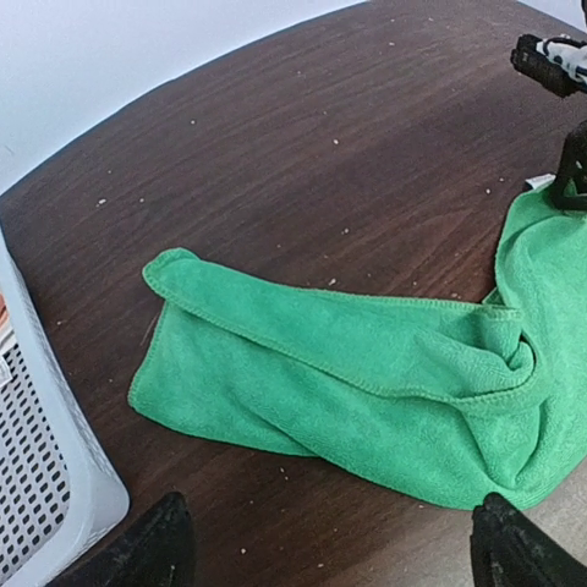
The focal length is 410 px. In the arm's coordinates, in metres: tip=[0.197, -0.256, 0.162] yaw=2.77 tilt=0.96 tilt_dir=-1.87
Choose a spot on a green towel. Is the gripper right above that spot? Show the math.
Green towel: at (360, 398)
Where the gripper would land: (355, 522)
Error right in the picture ≈ 0.004 m
Error up in the picture ≈ 0.077 m
Picture right, in the arm's axes = (cos(yaw), sin(yaw)) = (cos(2.77), sin(2.77)) = (-0.932, 0.363)
Picture up, in the arm's axes = (-sin(yaw), cos(yaw)) = (-0.363, -0.932)
Move = error right × picture right + error up × picture up = 0.004 × (-0.932, 0.363) + 0.077 × (-0.363, -0.932) = (-0.032, -0.070) m
New position = tip + move = (0.197, -0.256) + (-0.032, -0.070) = (0.165, -0.326) m
Distance to move = √((-0.032)² + (-0.070)²) = 0.077 m
Lined up (within 0.02 m)? 0.077 ≥ 0.02, so no
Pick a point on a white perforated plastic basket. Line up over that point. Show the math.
White perforated plastic basket: at (26, 492)
Where the gripper would land: (355, 522)
Error right in the picture ≈ -0.254 m
Error up in the picture ≈ -0.008 m (measured parallel to the ground, though from here the point appears above the landing spot)
Picture right, in the arm's axes = (cos(yaw), sin(yaw)) = (cos(2.77), sin(2.77)) = (-0.932, 0.363)
Picture up, in the arm's axes = (-sin(yaw), cos(yaw)) = (-0.363, -0.932)
Move = error right × picture right + error up × picture up = -0.254 × (-0.932, 0.363) + (-0.008) × (-0.363, -0.932) = (0.240, -0.085) m
New position = tip + move = (0.197, -0.256) + (0.240, -0.085) = (0.437, -0.341) m
Distance to move = √(0.240² + (-0.085)²) = 0.255 m
Lined up to begin with (within 0.02 m)? 0.255 ≥ 0.02, so no
